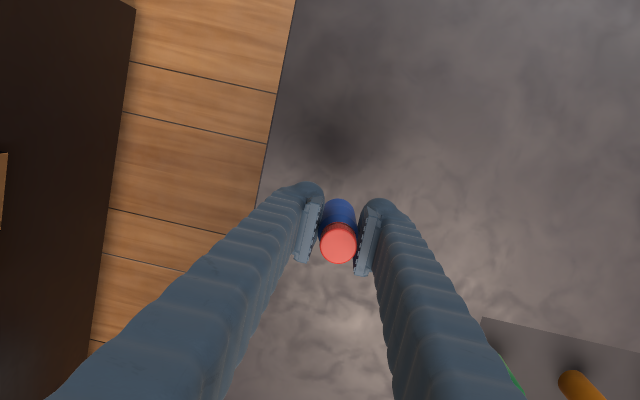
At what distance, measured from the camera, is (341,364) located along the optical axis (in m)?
0.45

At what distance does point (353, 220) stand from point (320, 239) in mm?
34

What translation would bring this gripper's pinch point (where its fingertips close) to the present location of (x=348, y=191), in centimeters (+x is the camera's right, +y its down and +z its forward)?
(1.4, -2.6, 11.6)

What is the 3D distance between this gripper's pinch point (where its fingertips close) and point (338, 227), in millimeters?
38

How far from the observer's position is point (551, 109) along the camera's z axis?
1.299 feet

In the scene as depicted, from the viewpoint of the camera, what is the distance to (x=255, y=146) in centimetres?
118.0

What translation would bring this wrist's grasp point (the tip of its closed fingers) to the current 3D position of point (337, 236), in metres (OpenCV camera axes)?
(-0.002, 0.003, -0.040)

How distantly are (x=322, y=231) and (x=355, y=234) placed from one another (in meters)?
0.02

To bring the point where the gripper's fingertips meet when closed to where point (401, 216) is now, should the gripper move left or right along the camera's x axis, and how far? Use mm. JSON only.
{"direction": "right", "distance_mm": 39}

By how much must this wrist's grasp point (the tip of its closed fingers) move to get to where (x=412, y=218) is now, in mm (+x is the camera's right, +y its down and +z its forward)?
(73, -1, 116)

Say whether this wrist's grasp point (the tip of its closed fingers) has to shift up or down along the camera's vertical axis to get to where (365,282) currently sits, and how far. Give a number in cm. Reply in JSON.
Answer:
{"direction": "down", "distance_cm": 6.0}

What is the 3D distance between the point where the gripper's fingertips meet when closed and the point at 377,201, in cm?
3.1

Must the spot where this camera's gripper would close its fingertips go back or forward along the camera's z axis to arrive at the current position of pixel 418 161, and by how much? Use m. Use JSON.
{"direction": "forward", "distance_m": 0.108}

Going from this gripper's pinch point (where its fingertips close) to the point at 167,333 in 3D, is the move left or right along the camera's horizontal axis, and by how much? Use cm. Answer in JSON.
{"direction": "left", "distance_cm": 4.6}

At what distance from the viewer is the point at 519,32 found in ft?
1.27

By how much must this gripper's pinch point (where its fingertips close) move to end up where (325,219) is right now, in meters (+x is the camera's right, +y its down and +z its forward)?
(-0.009, -0.006, -0.014)

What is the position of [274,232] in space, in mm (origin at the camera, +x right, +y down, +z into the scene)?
(-20, 14, 198)

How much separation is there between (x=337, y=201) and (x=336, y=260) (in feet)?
0.24

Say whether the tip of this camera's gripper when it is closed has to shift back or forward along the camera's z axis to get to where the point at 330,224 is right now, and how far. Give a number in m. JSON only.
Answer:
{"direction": "back", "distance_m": 0.026}

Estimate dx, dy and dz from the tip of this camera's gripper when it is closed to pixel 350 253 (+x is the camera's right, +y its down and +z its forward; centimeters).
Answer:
(0.5, 1.3, -3.8)
